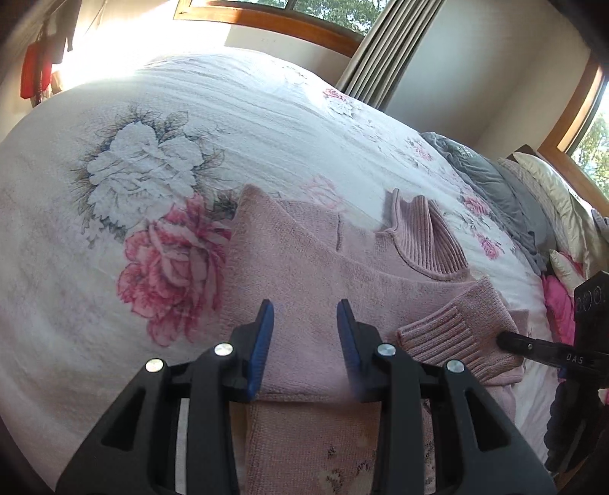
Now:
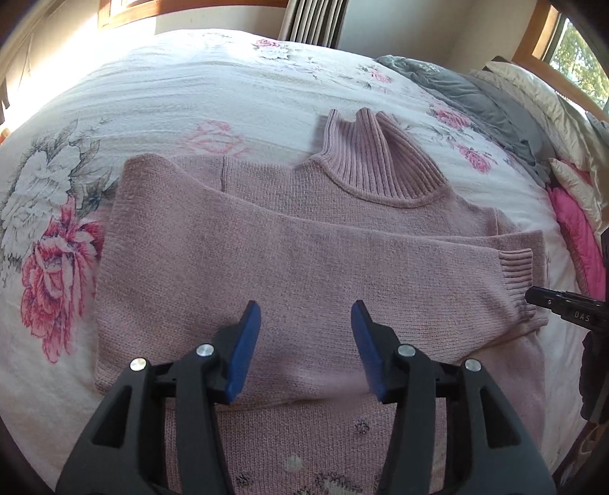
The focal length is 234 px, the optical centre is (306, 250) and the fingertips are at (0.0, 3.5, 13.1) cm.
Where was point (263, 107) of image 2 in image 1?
[352, 173]
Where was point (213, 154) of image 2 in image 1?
[326, 207]
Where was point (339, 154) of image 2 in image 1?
[401, 230]
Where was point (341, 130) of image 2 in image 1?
[401, 208]
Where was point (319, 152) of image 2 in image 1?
[391, 226]
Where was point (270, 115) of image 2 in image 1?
[357, 182]
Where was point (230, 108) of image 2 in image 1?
[331, 167]
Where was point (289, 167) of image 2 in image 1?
[373, 234]
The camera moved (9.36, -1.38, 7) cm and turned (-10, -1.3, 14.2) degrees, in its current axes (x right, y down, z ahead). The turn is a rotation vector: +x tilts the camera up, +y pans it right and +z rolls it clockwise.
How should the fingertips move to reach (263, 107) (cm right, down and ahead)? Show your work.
Same point in image 1: (352, 173)
Lens distortion: too large to triangulate
Depth by eye ≈ 25.1 cm
Right of the camera ≈ -5.4 cm
Down from the camera ≈ -18.0 cm
From the fingertips = (right, down, depth) - fingertips = (-5.4, -18.0, 25.1) - (0.0, 3.5, 13.1) = (-5.4, -21.5, 12.0) cm
Between the fingers? no
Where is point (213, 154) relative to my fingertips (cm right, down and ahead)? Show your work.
Same point in image 1: (326, 207)
Lens distortion: too large to triangulate
Depth by eye ≈ 18.0 cm
Right of the camera ≈ -8.1 cm
Down from the camera ≈ -8.3 cm
From the fingertips = (right, down, depth) - fingertips = (-8.1, -8.3, 18.0) - (0.0, 3.5, 13.1) = (-8.1, -11.8, 4.9) cm
Between the fingers? no
